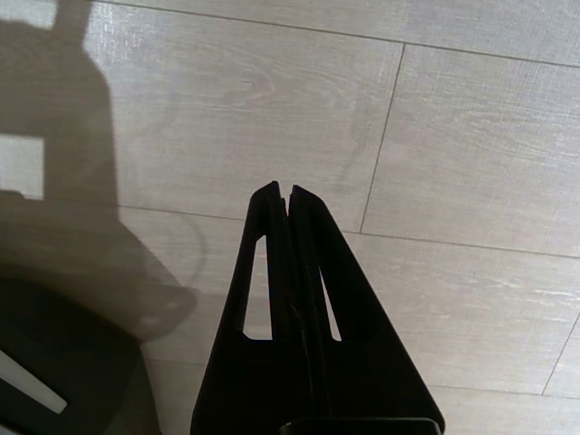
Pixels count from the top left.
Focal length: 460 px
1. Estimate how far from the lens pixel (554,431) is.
Around 24.3 inches
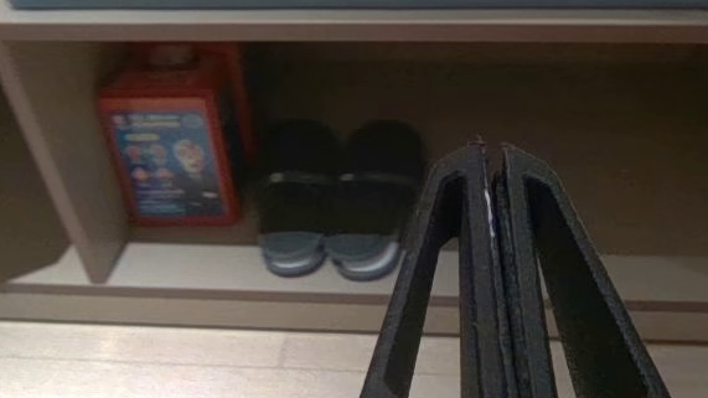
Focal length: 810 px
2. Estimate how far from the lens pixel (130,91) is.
Around 37.3 inches
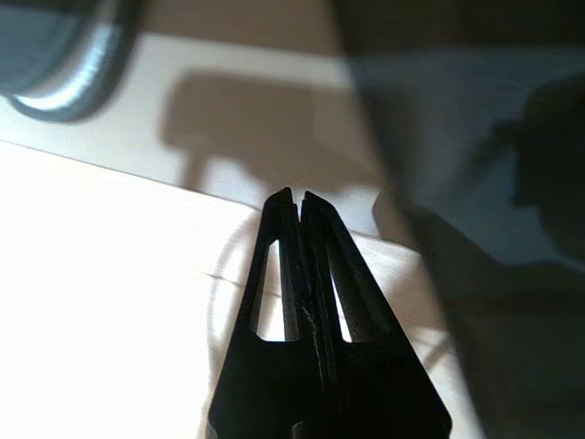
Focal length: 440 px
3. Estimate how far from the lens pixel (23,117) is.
Around 8.8 inches
